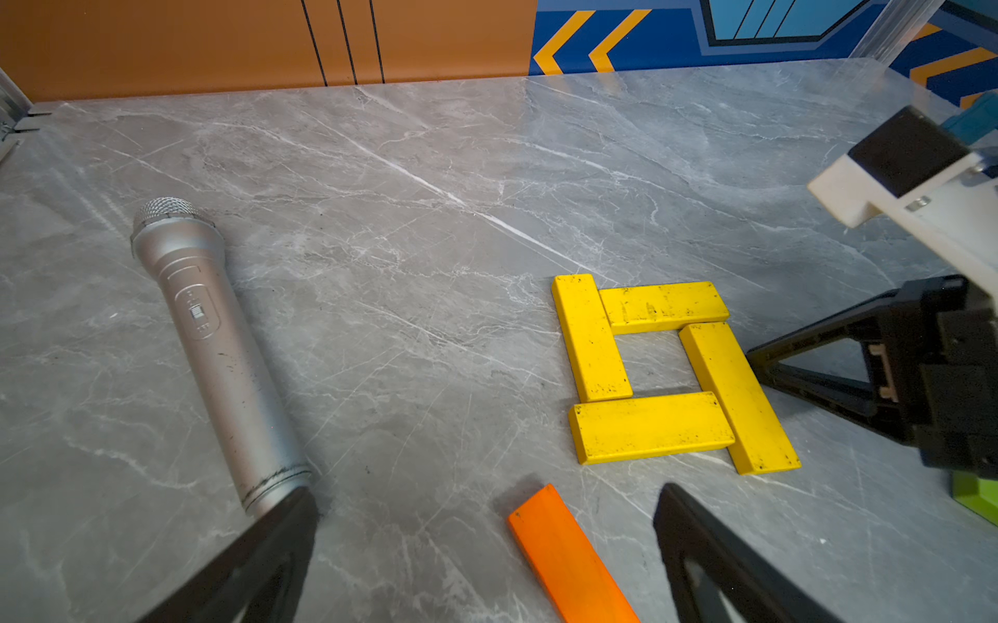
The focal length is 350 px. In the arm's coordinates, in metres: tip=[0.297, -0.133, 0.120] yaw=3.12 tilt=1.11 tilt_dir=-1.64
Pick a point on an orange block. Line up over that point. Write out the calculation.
Orange block: at (569, 569)
Spot straight below the gripper: (472, 539)
Gap right in the picture: about 0.046 m
Gap up in the picture: about -0.013 m
Picture right, in the arm's axes = (cos(yaw), sin(yaw)) = (cos(3.12), sin(3.12)) = (-1.000, 0.022)
Picture up, in the arm's axes = (-sin(yaw), cos(yaw)) = (-0.022, -1.000)
Move = gap right * picture right + gap up * picture up = 0.046 * (-1.000, 0.022) + (-0.013) * (-0.022, -1.000) = (-0.046, 0.014) m
New position = tip + move = (0.297, -0.133) + (-0.046, 0.014) = (0.251, -0.119) m
Length of the move = sqrt((-0.046)^2 + 0.014^2) = 0.048 m
Lined up before the move (within 0.02 m)? 0.048 >= 0.02, so no
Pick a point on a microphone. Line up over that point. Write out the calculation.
Microphone: at (178, 245)
Spot straight below the gripper: (472, 539)
Gap right in the picture: about -0.192 m
Gap up in the picture: about 0.147 m
Picture right, in the arm's axes = (cos(yaw), sin(yaw)) = (cos(3.12), sin(3.12)) = (-1.000, 0.022)
Picture up, in the arm's axes = (-sin(yaw), cos(yaw)) = (-0.022, -1.000)
Move = gap right * picture right + gap up * picture up = -0.192 * (-1.000, 0.022) + 0.147 * (-0.022, -1.000) = (0.189, -0.151) m
New position = tip + move = (0.297, -0.133) + (0.189, -0.151) = (0.486, -0.284) m
Length of the move = sqrt(0.189^2 + (-0.151)^2) = 0.242 m
Lined up before the move (within 0.02 m)? 0.242 >= 0.02, so no
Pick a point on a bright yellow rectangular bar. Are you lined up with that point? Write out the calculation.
Bright yellow rectangular bar: at (649, 308)
Spot straight below the gripper: (472, 539)
Gap right in the picture: about 0.123 m
Gap up in the picture: about 0.130 m
Picture right, in the arm's axes = (cos(yaw), sin(yaw)) = (cos(3.12), sin(3.12)) = (-1.000, 0.022)
Picture up, in the arm's axes = (-sin(yaw), cos(yaw)) = (-0.022, -1.000)
Move = gap right * picture right + gap up * picture up = 0.123 * (-1.000, 0.022) + 0.130 * (-0.022, -1.000) = (-0.126, -0.127) m
New position = tip + move = (0.297, -0.133) + (-0.126, -0.127) = (0.171, -0.260) m
Length of the move = sqrt((-0.126)^2 + (-0.127)^2) = 0.179 m
Lined up (within 0.02 m)? 0.179 >= 0.02, so no
